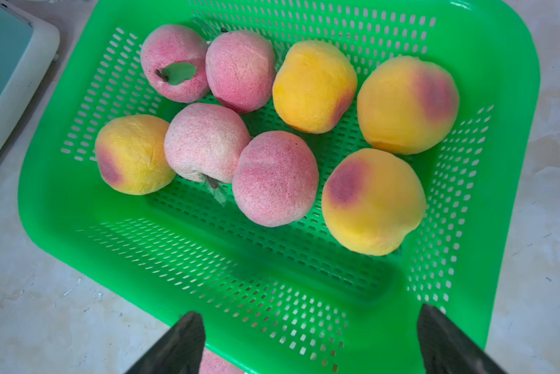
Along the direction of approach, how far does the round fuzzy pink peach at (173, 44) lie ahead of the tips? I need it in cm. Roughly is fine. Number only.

23

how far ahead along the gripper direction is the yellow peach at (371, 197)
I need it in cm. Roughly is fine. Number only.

9

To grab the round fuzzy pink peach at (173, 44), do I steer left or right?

left

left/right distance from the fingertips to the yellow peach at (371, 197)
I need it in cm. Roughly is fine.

4 right

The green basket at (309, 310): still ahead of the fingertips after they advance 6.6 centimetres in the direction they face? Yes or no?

yes

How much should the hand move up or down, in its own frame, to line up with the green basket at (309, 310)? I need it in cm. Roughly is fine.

10 down

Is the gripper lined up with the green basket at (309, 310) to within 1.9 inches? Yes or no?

no

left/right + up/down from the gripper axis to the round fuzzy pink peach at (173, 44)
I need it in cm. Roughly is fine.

14 left and 8 up

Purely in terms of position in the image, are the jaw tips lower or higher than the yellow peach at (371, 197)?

lower

